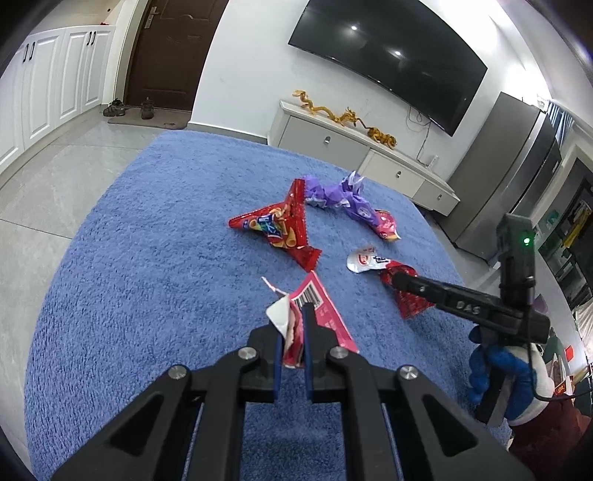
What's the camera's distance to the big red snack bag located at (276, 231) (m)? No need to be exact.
0.21 m
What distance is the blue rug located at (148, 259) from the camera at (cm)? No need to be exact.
17 cm
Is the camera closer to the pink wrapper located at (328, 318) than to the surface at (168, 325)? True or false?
True
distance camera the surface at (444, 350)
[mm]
217 mm
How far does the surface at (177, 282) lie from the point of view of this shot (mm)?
167 mm
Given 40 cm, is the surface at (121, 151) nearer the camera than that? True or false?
False
